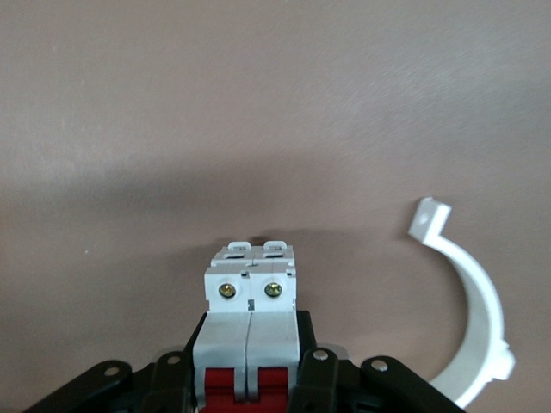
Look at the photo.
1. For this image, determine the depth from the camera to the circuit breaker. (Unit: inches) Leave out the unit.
4.9
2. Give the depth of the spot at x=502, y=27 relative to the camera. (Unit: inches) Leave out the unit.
6.3
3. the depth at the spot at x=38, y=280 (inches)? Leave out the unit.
7.7
